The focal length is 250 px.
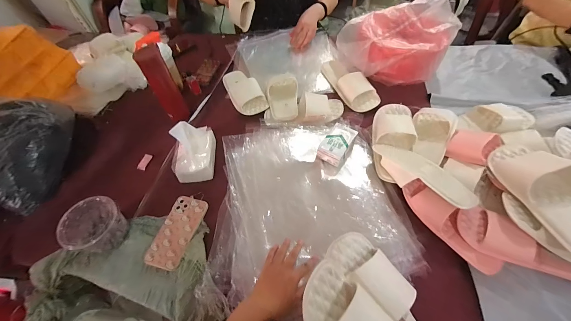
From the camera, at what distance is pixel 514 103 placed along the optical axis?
70.7 centimetres

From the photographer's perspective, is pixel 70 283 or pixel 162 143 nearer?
pixel 70 283

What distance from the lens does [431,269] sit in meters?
0.484

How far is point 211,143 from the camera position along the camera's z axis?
65.9 cm

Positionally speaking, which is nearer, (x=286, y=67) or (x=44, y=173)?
(x=44, y=173)

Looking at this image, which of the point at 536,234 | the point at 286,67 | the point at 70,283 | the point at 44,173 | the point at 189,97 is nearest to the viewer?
the point at 536,234

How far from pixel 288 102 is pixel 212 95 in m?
0.254

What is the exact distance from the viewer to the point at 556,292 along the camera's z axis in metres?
0.447

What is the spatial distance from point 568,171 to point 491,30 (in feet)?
3.387

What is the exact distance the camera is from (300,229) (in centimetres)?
55.6

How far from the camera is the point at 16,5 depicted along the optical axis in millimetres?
1728

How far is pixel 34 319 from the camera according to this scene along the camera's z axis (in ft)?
1.724

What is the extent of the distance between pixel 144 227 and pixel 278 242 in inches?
12.07

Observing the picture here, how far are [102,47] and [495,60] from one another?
1.411 metres

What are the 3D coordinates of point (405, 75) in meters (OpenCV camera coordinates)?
(0.366, -0.259, 0.776)

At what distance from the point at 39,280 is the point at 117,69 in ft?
2.110

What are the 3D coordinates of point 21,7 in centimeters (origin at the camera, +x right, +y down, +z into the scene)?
(-183.4, -106.6, 176.7)

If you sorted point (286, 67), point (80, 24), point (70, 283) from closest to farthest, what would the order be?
point (70, 283) < point (286, 67) < point (80, 24)

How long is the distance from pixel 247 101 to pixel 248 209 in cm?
36.4

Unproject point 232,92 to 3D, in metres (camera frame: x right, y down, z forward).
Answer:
(-0.172, -0.219, 0.821)

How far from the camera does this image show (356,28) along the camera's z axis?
2.682 ft

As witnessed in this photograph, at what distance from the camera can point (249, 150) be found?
646 mm
